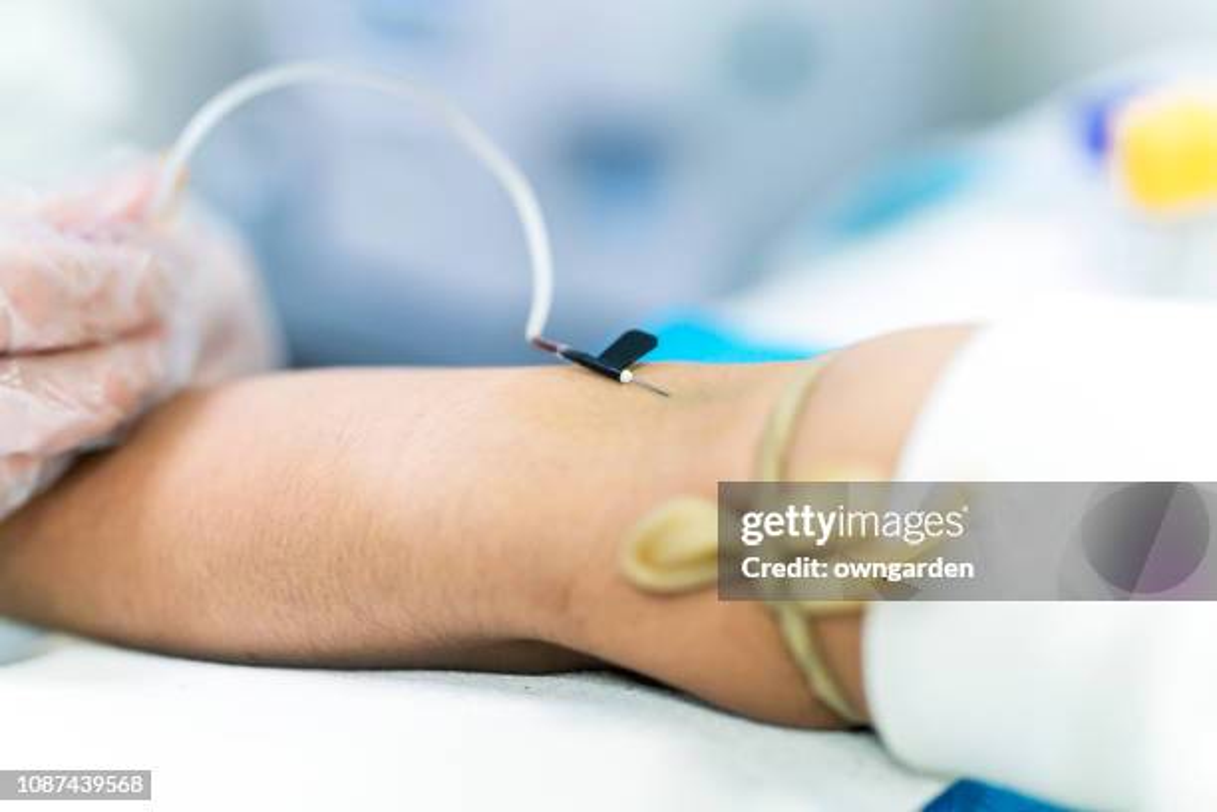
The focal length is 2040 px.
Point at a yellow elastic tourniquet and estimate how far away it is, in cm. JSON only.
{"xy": [696, 552], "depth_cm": 52.2}
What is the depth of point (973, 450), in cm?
50.0
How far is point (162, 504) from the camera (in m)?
0.609
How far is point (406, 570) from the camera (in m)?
0.563
